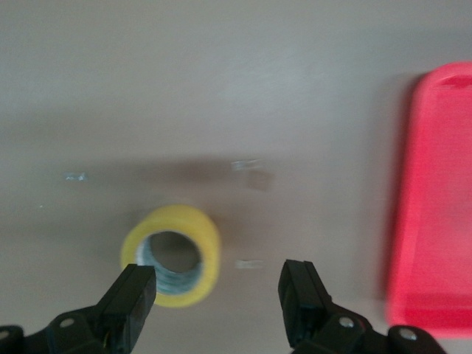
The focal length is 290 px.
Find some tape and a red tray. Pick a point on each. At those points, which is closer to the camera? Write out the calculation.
Tape: at (181, 289), depth ~ 33.6 cm
Red tray: at (430, 289), depth ~ 37.5 cm
Compare the depths: 33.6 < 37.5
Closer to the camera: tape
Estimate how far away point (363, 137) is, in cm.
33.9
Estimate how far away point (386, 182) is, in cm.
34.9
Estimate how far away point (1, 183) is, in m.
0.348
